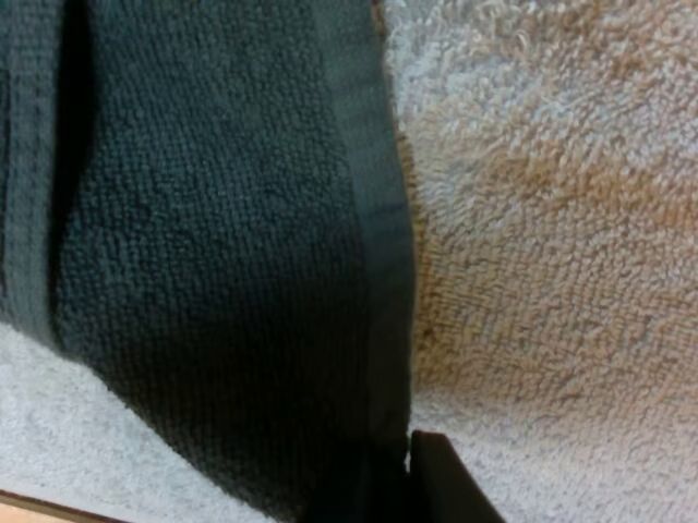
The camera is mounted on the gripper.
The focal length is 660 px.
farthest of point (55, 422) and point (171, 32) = point (55, 422)
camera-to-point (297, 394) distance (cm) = 14.2
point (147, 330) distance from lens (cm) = 13.9
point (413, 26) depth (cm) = 14.1
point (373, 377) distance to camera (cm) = 14.3
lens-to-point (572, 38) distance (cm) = 13.9
